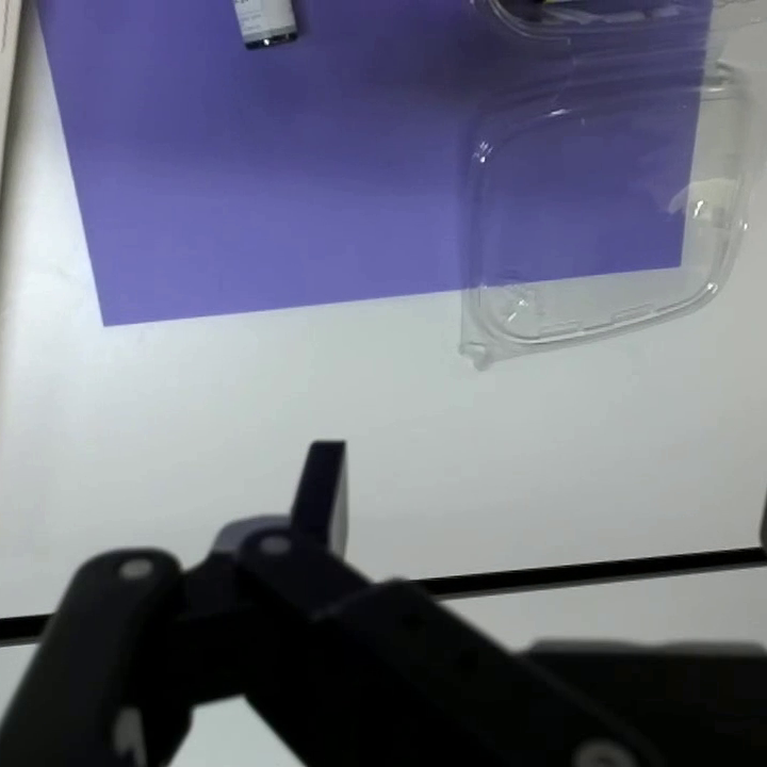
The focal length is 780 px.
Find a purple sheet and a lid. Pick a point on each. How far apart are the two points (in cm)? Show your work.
Purple sheet: pixel (270, 161), depth ~ 37.3 cm
Lid: pixel (616, 152), depth ~ 42.6 cm
Difference across the image ~ 18.0 cm
Depth difference = 42.6 - 37.3 = 5.3 cm
Total distance = sqrt(difference across the image**2 + depth difference**2) = sqrt(18.0**2 + 5.3**2) = 18.8 cm
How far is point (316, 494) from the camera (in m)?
0.134
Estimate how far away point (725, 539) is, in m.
0.577
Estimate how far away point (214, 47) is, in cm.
34.6
